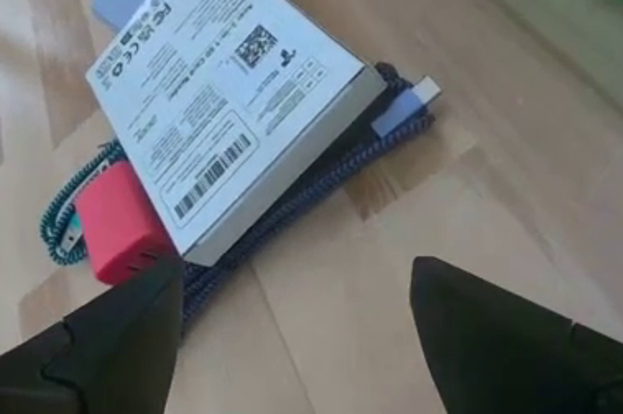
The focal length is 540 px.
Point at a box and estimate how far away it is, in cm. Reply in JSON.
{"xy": [230, 87], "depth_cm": 18.3}
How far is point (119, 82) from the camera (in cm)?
22.3
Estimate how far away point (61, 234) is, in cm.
24.8
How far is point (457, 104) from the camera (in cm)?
17.5
